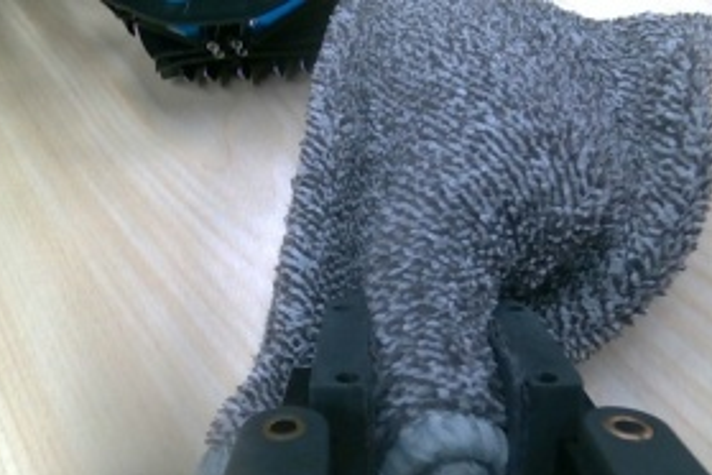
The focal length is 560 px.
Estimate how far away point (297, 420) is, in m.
0.066
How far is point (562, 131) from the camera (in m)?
0.092
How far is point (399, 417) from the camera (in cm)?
7.3
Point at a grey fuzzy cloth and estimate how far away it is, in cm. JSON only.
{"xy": [501, 192], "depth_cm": 8.7}
